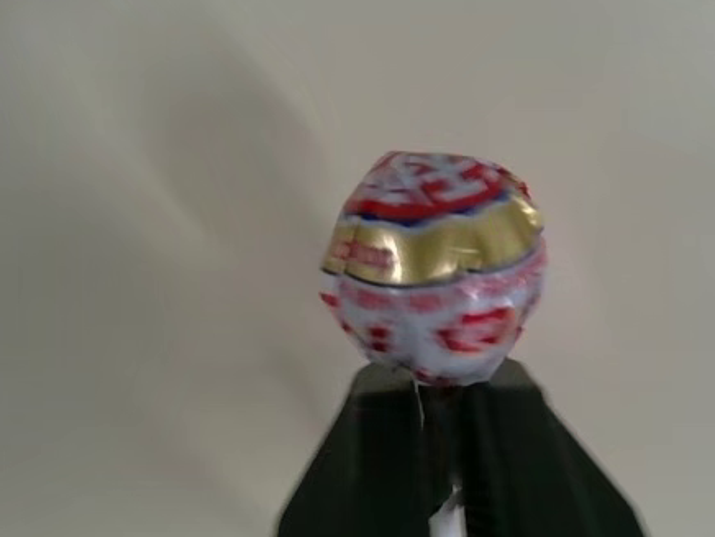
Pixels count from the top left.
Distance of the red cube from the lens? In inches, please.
There isn't a red cube in this view.

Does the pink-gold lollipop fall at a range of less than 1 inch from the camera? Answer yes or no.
no

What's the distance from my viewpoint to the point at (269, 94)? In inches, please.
5 inches

